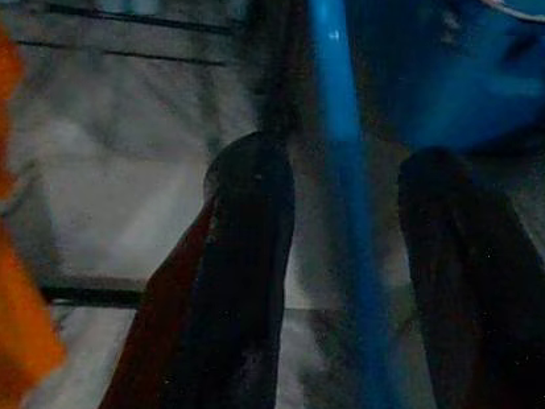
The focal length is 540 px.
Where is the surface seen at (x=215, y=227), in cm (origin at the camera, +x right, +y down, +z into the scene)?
(-0.7, 0.3, 6.9)

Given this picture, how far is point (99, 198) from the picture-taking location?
858 mm

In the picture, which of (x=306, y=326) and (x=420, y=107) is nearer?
(x=420, y=107)

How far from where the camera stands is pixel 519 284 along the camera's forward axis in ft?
0.202

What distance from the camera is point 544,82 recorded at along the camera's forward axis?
0.415 m

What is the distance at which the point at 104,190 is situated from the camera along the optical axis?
868 millimetres

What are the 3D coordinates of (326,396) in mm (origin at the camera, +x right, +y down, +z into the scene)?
(77, 266, 760)

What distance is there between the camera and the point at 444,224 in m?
0.074

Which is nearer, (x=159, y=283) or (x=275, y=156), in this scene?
(x=159, y=283)

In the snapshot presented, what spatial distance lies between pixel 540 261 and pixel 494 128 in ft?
1.406

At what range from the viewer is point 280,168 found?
8.5 centimetres

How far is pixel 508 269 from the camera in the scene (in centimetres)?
6.3

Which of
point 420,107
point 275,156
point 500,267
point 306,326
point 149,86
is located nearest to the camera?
point 500,267

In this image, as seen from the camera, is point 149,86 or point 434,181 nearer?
point 434,181

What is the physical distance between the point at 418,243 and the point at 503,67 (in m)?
0.372

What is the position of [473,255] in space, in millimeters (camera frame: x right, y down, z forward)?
(25, 6, 66)

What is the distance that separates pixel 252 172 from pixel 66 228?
806 mm

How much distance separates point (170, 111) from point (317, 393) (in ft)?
1.804

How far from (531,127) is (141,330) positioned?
0.471 m

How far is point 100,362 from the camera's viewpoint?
2.414ft

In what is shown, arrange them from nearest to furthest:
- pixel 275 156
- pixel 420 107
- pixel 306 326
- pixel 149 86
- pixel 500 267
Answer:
pixel 500 267 → pixel 275 156 → pixel 420 107 → pixel 306 326 → pixel 149 86

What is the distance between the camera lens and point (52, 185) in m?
0.860
